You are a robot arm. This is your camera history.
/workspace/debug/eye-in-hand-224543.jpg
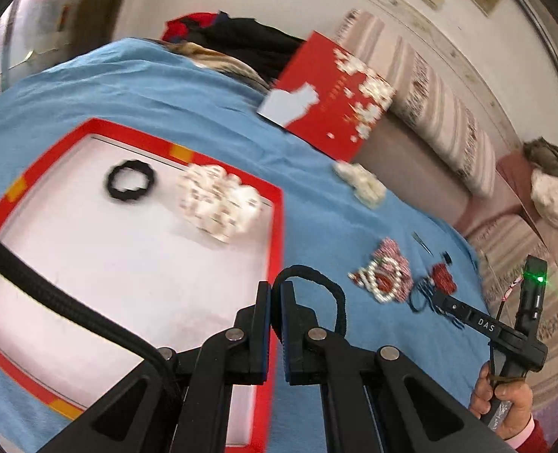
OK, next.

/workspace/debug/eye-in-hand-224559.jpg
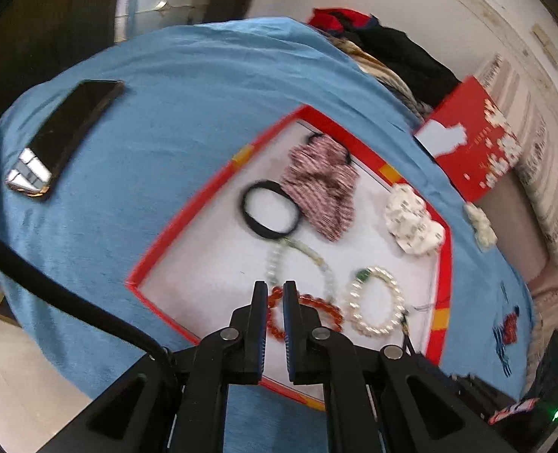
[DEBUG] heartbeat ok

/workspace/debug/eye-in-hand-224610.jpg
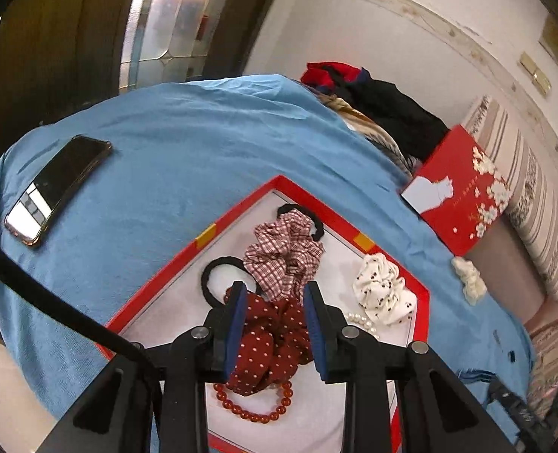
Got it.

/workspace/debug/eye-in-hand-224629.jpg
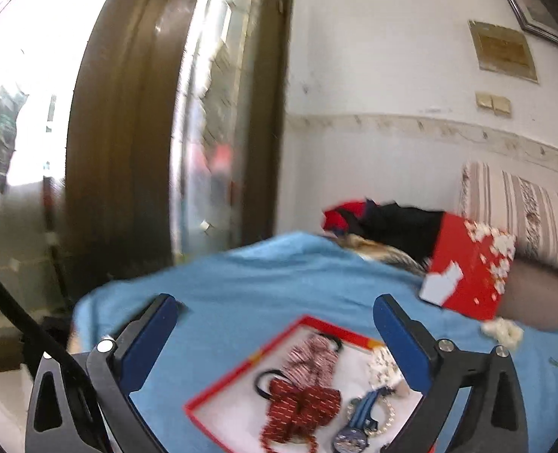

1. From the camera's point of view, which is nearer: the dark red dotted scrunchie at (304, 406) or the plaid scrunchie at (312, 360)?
The dark red dotted scrunchie
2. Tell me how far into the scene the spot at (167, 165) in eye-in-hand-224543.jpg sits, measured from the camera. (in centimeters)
23 cm
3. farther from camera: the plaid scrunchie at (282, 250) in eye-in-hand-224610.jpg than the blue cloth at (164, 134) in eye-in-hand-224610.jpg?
No
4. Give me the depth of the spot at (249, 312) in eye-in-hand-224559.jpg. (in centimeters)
9 cm
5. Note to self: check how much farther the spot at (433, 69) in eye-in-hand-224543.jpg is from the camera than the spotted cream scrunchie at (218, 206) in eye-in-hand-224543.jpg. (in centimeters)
30 cm
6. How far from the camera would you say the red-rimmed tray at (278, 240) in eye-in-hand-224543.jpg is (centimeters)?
22 cm
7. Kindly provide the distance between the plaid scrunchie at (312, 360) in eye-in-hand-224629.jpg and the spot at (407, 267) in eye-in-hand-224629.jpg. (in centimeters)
49 cm
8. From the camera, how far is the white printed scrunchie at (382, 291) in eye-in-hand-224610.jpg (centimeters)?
21 cm
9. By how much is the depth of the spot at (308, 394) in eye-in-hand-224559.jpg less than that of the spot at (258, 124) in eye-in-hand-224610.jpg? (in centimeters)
26 cm
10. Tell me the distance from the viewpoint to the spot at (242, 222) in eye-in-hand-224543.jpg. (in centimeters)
19 cm
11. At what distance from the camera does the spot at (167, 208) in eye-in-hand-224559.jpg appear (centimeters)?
16 cm
